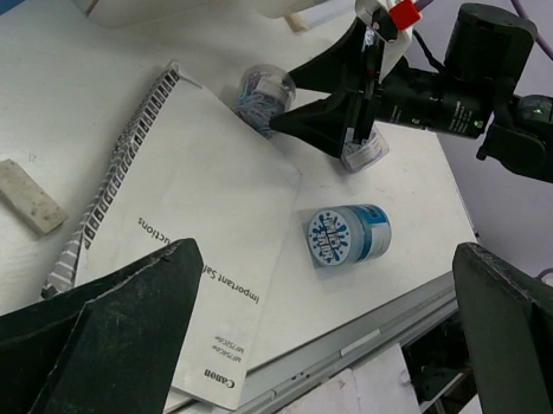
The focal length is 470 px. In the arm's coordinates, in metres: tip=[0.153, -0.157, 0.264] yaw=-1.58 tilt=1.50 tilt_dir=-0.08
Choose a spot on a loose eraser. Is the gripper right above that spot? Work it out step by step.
Loose eraser: pixel (23, 198)
Where the gripper would land: (49, 370)
Gap right in the picture ≈ -0.054 m
Gap up in the picture ≈ 0.100 m
Picture right, in the arm's axes = (cos(yaw), sin(yaw)) = (cos(-1.58), sin(-1.58)) = (-0.009, -1.000)
Picture up, in the arm's axes = (-sin(yaw), cos(yaw)) = (1.000, -0.009)
Move = gap right * picture right + gap up * picture up = -0.054 * (-0.009, -1.000) + 0.100 * (1.000, -0.009) = (0.100, 0.053) m
Target = tip + move = (0.153, -0.157) + (0.100, 0.053) = (0.253, -0.104) m
Distance to move = sqrt(0.100^2 + 0.053^2) = 0.113 m
Lined up (within 0.02 m)? 0.113 >= 0.02, so no
